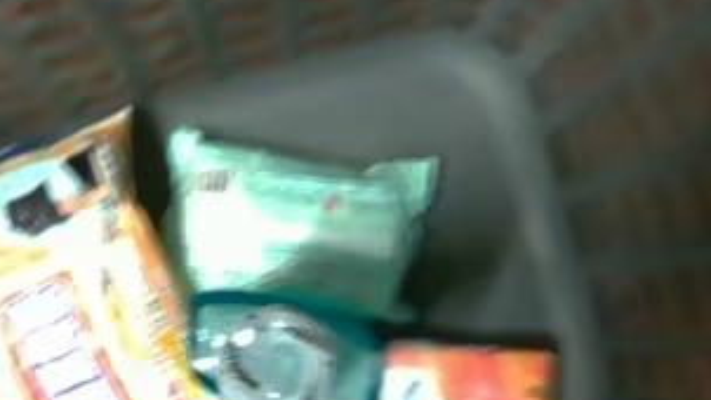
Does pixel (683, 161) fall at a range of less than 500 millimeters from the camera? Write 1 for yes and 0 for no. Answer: 1
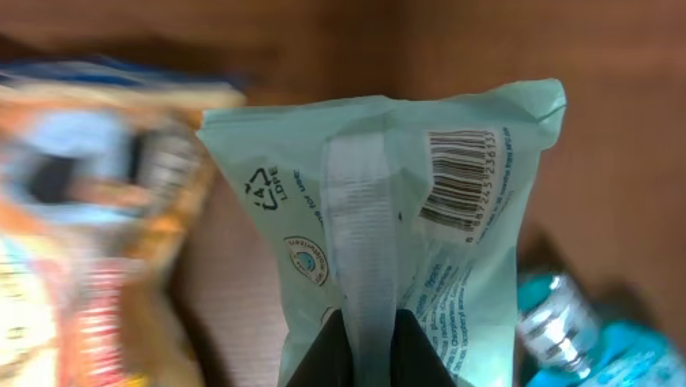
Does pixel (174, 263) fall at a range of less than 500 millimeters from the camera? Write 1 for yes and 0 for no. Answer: 1
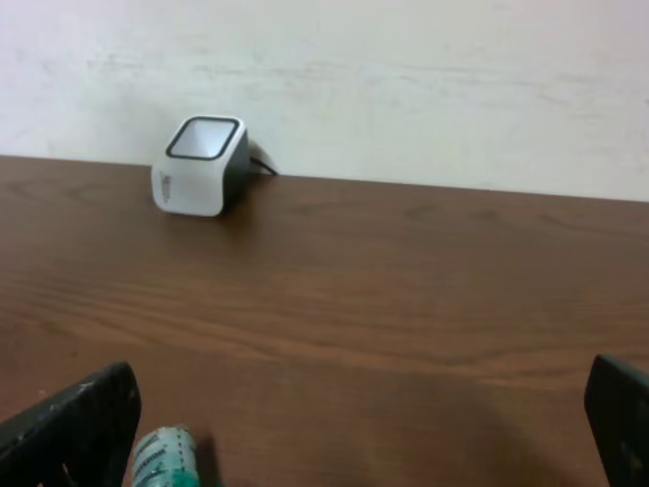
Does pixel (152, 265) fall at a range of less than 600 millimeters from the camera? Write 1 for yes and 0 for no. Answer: 1
